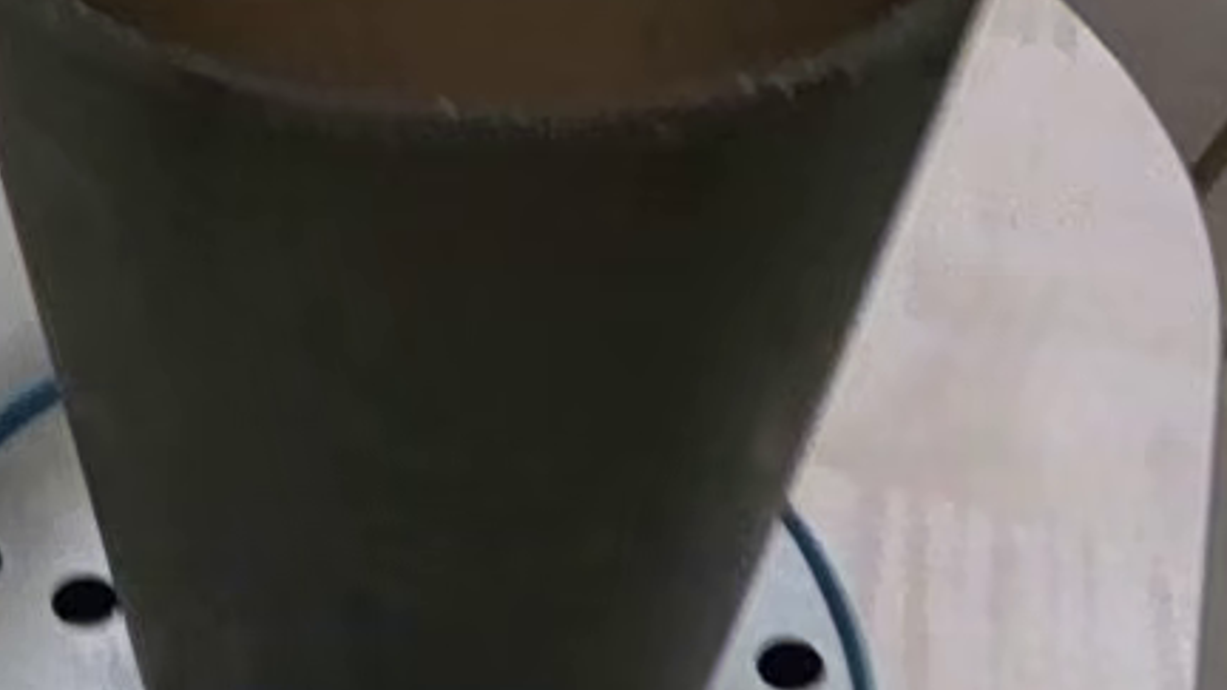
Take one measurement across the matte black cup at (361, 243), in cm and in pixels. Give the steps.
Physical span: about 6.5 cm
Opposite edges: (45, 330), (941, 86)
Span in pixels = sqrt((941 - 45)^2 + (330 - 86)^2) = 929 px
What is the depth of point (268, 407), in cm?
12.9
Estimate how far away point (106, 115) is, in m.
0.11
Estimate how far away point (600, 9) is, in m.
0.17
